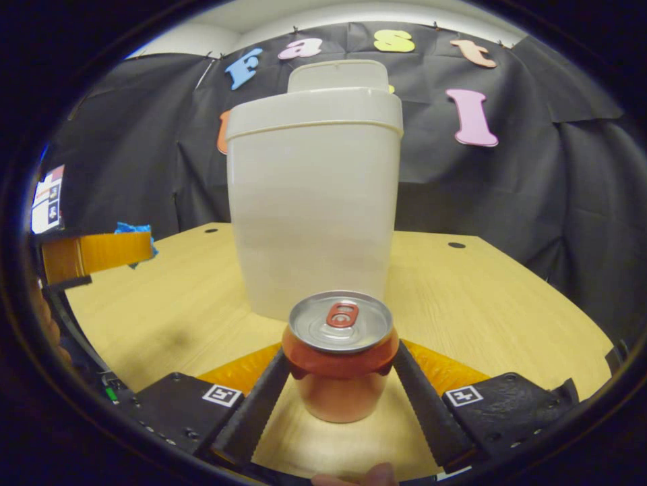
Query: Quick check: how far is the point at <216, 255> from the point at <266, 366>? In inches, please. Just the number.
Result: 17.4
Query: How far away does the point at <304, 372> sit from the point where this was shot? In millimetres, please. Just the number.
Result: 97
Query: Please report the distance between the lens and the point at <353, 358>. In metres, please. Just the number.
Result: 0.092
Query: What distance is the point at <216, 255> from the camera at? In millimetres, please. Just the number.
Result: 477
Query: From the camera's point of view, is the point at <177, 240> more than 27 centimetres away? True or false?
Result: True
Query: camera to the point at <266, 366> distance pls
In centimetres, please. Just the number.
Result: 10.2
